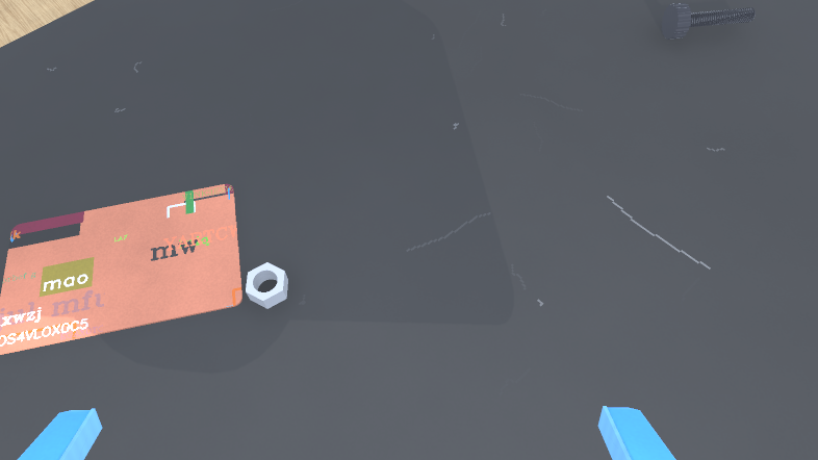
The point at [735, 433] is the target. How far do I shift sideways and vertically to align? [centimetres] Aligning the claw with the point at [735, 433] in the gripper frame takes 11.0 cm to the right and 3.9 cm down.
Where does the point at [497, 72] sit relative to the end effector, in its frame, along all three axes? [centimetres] Relative to the gripper's fingertips, the point at [497, 72] is positioned 5.6 cm to the right, 3.4 cm up and 16.7 cm forward.
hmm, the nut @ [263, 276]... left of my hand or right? To bring the tool in line with the nut @ [263, 276], nudge it left.
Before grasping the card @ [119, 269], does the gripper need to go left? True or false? True.
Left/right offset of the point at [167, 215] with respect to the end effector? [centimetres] The side-to-side move that centers the gripper on the point at [167, 215] is 7.6 cm to the left.
